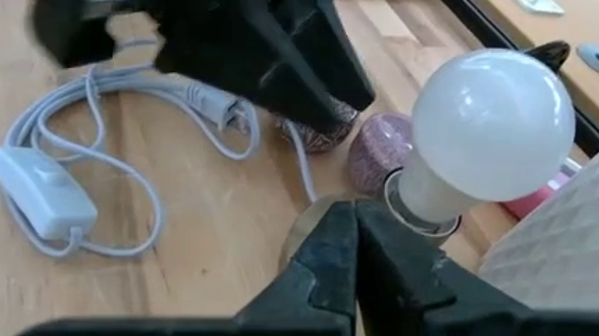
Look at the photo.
is the lightbulb at (494, 114) thinner than 81 mm across
a) Yes
b) No
Answer: a
